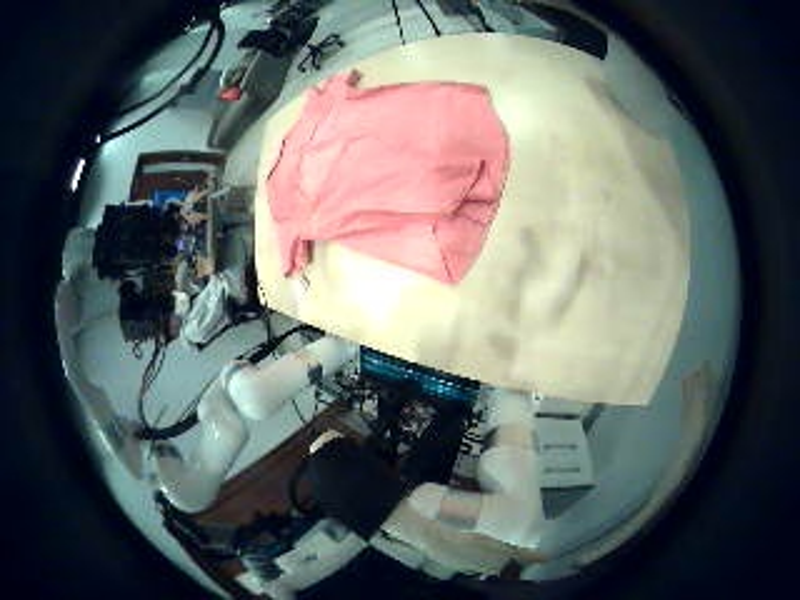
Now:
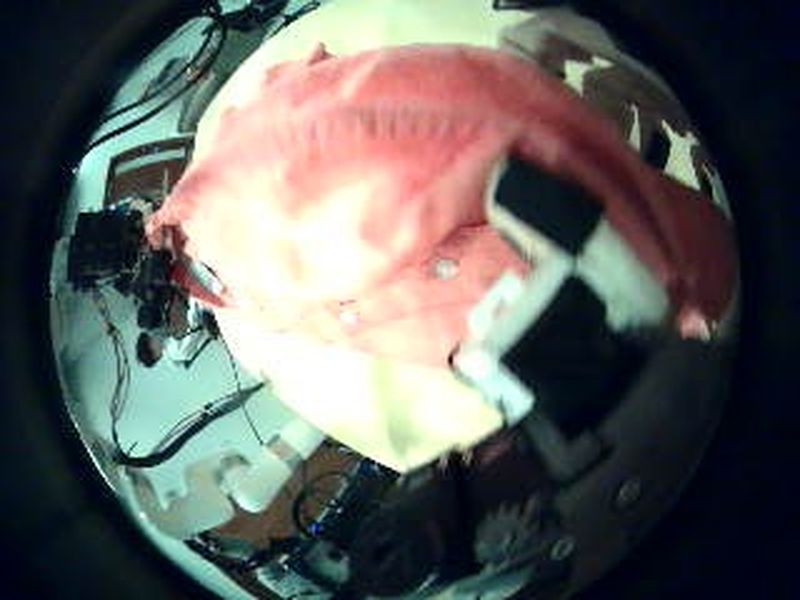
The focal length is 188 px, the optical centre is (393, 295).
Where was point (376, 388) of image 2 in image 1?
[404, 231]
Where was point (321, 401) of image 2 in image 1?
[357, 281]
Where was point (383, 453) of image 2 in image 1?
[405, 328]
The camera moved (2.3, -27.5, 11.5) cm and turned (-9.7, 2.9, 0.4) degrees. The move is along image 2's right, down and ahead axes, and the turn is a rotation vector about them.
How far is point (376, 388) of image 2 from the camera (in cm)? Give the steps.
Same point in image 1: (404, 231)
Lens distortion: small
Corrected for the turn = (404, 231) rotated by (9.7, -2.9, -0.4) degrees = (394, 193)
Parallax in y = 193 - 388 = -195 px
Pixels from centre = 193 - 295 = -102 px
Depth = (focal length * move down - pixels from centre * move ahead) / parallax = (188 * (-27.5) - (-102) * 11.5) / (-195) = (-5170 - (-1173)) / (-195) = -3997 / (-195) = 20.5 cm
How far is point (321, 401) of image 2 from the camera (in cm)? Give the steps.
Same point in image 1: (357, 281)
Lens distortion: too large to triangulate
Estimated depth ≈ 27.9 cm
